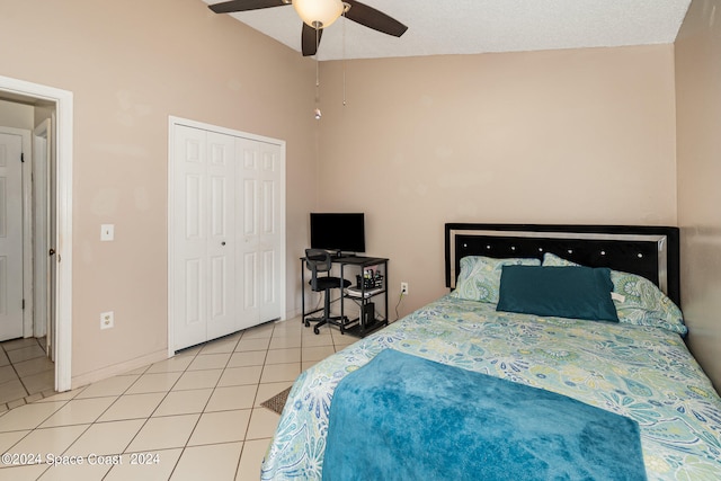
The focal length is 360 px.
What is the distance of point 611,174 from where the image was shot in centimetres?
278

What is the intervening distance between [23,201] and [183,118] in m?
1.89

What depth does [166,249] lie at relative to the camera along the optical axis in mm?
3021

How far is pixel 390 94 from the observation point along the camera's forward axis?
12.5 ft

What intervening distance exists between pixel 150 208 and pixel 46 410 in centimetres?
150

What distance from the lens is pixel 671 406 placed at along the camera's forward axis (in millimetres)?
1224

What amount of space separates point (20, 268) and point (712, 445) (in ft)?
16.2

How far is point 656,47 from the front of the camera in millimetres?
2623

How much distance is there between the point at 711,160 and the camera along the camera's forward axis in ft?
5.81

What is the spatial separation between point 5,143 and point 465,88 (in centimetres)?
433

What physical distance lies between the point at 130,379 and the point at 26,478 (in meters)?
1.01

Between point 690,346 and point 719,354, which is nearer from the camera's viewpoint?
point 719,354

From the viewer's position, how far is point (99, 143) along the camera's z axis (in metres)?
2.57

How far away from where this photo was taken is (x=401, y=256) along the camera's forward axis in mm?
3824

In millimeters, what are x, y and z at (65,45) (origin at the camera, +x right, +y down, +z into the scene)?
(-1978, -1309, 2398)

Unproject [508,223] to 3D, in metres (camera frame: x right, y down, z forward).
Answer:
(1.33, -0.15, 3.20)

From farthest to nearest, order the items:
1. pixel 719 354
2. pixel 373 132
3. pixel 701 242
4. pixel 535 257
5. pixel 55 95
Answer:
pixel 373 132
pixel 535 257
pixel 55 95
pixel 701 242
pixel 719 354

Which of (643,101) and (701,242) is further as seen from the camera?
(643,101)

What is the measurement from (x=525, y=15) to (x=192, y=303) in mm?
3524

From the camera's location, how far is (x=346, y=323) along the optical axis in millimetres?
3865

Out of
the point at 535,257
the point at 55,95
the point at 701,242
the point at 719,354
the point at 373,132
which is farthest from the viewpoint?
the point at 373,132

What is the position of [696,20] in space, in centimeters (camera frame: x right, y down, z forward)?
(188, -123, 200)

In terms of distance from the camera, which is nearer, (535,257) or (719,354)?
(719,354)
